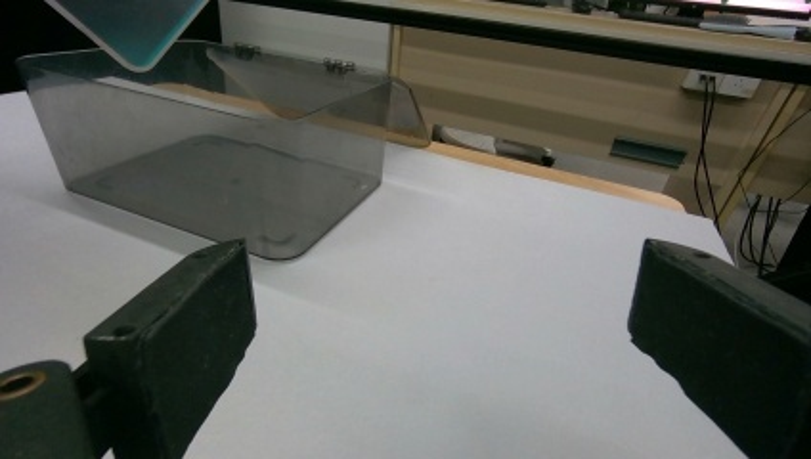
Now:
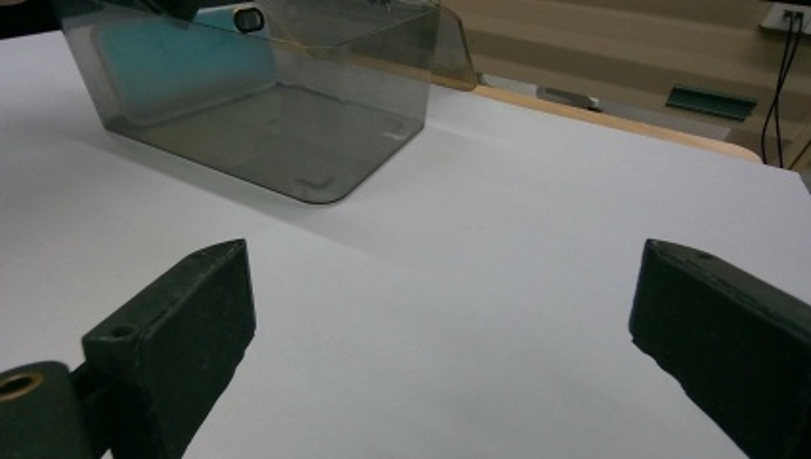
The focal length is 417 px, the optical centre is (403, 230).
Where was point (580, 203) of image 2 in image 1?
[525, 252]
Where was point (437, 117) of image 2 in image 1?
[392, 174]
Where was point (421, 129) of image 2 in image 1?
[378, 185]
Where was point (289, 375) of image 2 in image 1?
[248, 429]
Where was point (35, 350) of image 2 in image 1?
out of view
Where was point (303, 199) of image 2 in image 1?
[264, 256]
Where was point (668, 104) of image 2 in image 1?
[612, 153]
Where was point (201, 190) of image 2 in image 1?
[163, 248]
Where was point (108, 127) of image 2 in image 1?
[70, 188]
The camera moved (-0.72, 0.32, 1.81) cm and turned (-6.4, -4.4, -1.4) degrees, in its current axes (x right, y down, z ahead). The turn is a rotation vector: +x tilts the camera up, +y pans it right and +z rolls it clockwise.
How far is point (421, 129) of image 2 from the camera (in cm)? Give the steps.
Match in image 1: (378, 185)
Lens distortion: small
Without the rotation = (378, 185) rotated by (6.4, 4.4, 1.4) degrees = (412, 137)
Disparity in x = 412 − 421 = -9 px, too small to triangulate
Depth by eye ≈ 36.1 cm
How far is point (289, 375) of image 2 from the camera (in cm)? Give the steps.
Match in image 1: (248, 429)
Lens distortion: small
Without the rotation = (248, 429) rotated by (6.4, 4.4, 1.4) degrees = (286, 367)
Disparity in y = 367 − 375 = -8 px, too small to triangulate
Depth by eye ≈ 17.2 cm
